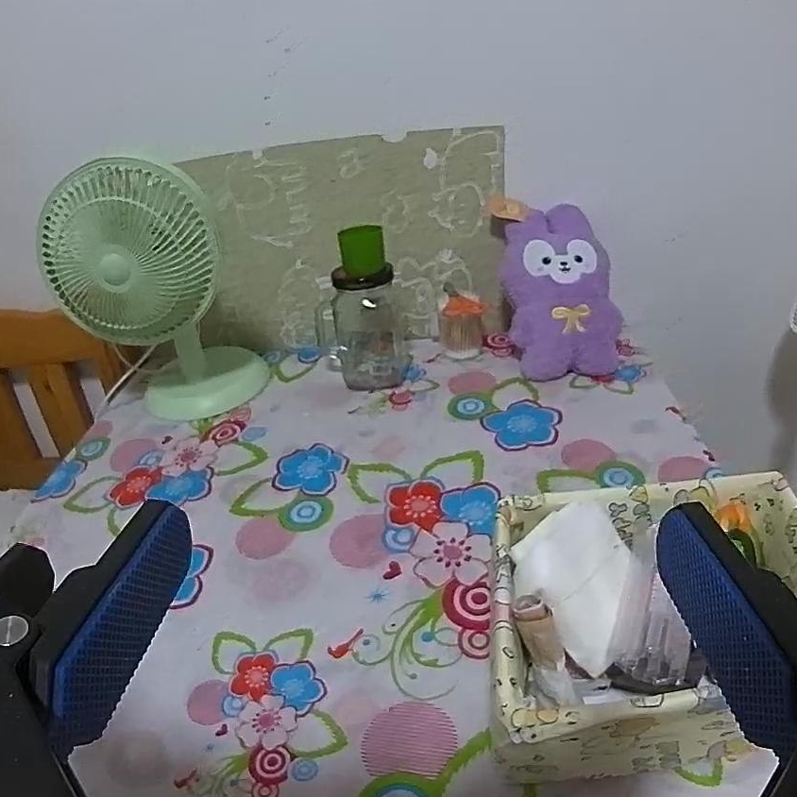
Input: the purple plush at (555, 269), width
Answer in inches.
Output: Approximately 4.7 in.
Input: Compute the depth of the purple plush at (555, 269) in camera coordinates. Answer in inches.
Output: Approximately 26.4 in.
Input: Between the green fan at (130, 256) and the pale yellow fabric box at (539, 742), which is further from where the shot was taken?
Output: The green fan.
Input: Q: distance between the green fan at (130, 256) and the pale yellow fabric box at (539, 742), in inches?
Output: Approximately 21.3 in.
